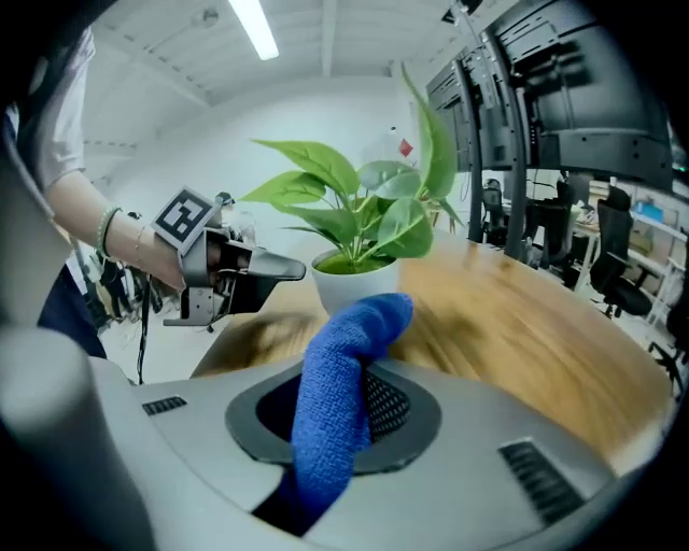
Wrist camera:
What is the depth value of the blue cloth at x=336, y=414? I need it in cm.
6.0 cm
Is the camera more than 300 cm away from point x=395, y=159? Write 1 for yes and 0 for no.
0
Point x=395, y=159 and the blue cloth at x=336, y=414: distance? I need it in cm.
186.5 cm
